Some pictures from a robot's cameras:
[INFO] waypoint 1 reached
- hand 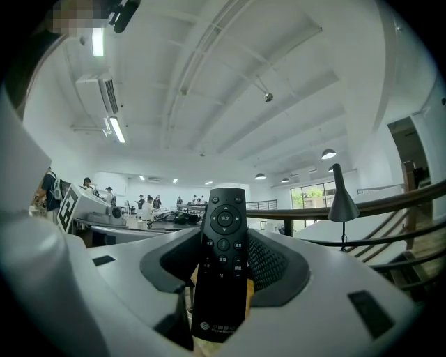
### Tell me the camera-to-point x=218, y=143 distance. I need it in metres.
4.6

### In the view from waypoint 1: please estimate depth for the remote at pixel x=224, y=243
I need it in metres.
0.1

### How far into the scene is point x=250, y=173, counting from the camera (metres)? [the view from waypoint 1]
6.0

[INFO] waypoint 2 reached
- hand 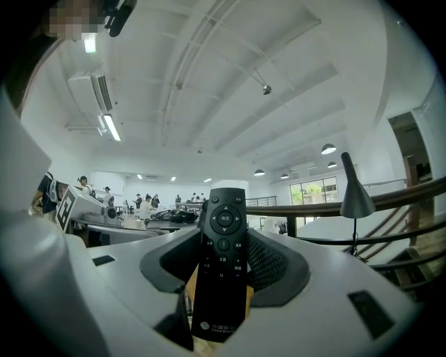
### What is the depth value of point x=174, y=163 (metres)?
4.2

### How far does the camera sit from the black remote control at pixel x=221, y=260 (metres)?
0.1

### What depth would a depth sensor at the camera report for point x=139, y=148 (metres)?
3.6

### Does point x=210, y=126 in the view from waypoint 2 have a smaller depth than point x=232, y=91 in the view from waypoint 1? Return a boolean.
false

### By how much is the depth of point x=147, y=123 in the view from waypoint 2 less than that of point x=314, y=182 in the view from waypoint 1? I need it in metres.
2.5

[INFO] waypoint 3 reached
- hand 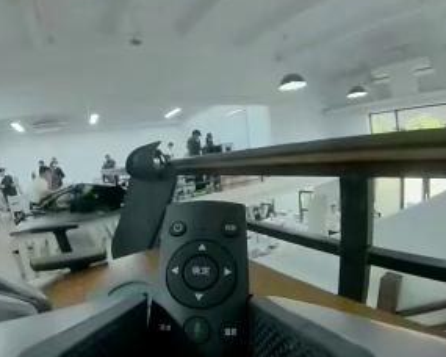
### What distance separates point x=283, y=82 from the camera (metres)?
4.3

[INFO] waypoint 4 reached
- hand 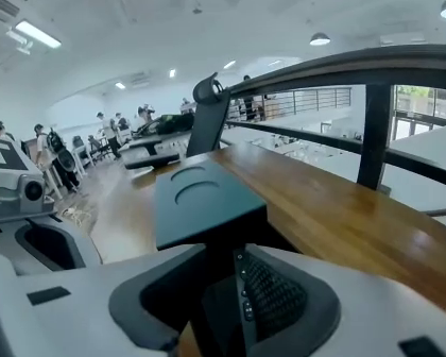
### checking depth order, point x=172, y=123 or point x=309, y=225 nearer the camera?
point x=309, y=225

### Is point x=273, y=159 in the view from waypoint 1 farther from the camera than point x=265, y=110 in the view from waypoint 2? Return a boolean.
true

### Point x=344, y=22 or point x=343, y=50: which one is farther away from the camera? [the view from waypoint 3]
point x=343, y=50

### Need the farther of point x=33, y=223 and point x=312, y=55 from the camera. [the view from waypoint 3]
point x=312, y=55

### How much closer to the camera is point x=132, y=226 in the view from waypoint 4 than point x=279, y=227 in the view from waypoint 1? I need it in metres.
6.2

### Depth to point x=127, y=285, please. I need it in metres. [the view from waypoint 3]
0.4

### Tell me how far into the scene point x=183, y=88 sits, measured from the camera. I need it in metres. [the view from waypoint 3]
4.5

